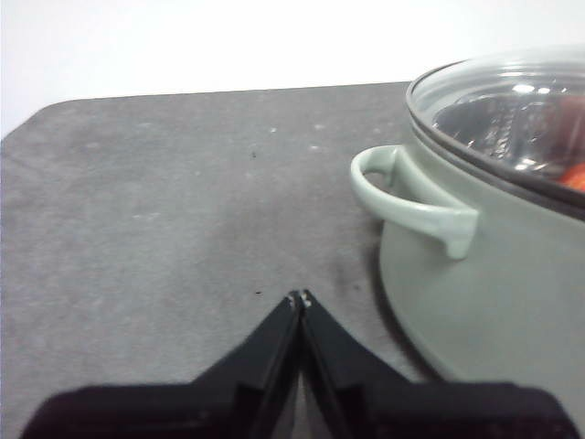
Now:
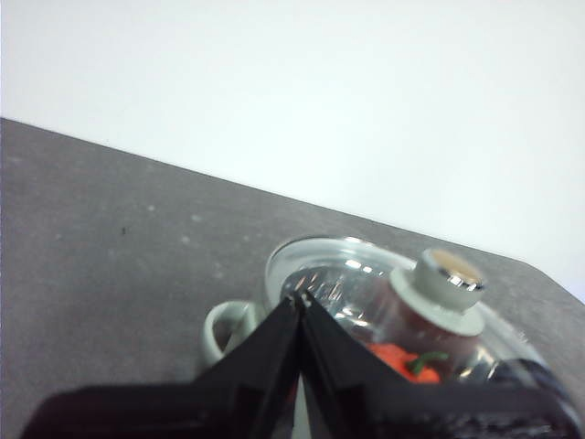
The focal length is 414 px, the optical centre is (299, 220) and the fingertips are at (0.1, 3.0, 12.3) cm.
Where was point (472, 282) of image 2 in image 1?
out of view
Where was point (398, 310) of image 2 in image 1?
out of view
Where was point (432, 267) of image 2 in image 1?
out of view
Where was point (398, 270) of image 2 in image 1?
out of view
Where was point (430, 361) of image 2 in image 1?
out of view
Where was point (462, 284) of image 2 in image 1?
out of view
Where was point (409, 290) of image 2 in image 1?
out of view
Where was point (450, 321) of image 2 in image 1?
out of view
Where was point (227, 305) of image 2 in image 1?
[371, 152]
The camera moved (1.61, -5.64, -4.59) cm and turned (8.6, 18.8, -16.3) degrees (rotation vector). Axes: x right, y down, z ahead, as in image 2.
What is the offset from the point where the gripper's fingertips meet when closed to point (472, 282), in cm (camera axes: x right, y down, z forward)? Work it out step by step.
Match in image 1: out of view, so can't triangulate
Depth by eye ≈ 26.5 cm
Right of the camera = (x − centre x) × depth / focal length = (472 − 299) × 26.5 / 414 = 11.1 cm
Down from the camera = (y − centre y) × depth / focal length = (282 − 220) × 26.5 / 414 = 4.0 cm
Offset = (right, down, depth) − fingertips = (11.1, 4.0, 26.5) − (0.1, 3.0, 12.3) = (11.0, 1.0, 14.2) cm
Is that point where the fingertips would close? no
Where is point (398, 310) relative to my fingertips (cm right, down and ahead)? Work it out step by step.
Match in image 1: out of view, so can't triangulate
Depth by eye ≈ 28.1 cm
Right of the camera = (x − centre x) × depth / focal length = (398 − 299) × 28.1 / 414 = 6.7 cm
Down from the camera = (y − centre y) × depth / focal length = (310 − 220) × 28.1 / 414 = 6.1 cm
Offset = (right, down, depth) − fingertips = (6.7, 6.1, 28.1) − (0.1, 3.0, 12.3) = (6.6, 3.1, 15.8) cm
Is that point where the fingertips would close? no
